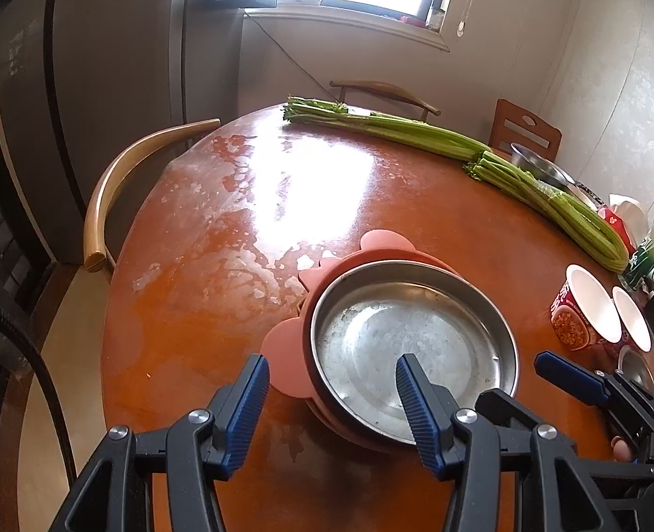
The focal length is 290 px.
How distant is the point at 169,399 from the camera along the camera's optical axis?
15.1cm

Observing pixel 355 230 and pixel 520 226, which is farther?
pixel 520 226

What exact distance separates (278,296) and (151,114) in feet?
2.340

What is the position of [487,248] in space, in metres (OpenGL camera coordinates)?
(0.200, 0.025, -0.319)

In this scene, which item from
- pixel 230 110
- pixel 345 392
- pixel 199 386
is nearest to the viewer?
pixel 345 392

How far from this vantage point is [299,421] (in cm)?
15.9

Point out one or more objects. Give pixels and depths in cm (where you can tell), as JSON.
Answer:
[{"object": "brown round table", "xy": [225, 286], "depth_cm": 21.9}, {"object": "wooden chair", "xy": [117, 183], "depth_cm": 38.3}, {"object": "round steel plate", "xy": [413, 347]}]

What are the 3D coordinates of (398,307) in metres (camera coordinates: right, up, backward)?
(0.047, -0.027, -0.182)

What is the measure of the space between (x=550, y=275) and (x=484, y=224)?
12.4cm

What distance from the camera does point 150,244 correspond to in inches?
9.25

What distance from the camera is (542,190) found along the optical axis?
1.344 ft

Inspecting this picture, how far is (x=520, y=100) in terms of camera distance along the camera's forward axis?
1076 mm

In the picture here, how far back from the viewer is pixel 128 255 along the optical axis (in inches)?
8.71

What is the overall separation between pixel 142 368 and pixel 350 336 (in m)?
0.145

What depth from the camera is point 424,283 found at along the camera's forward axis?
193mm

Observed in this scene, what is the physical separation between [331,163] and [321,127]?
0.482 ft

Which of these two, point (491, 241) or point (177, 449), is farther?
point (491, 241)

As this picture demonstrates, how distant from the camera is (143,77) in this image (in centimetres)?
50.4
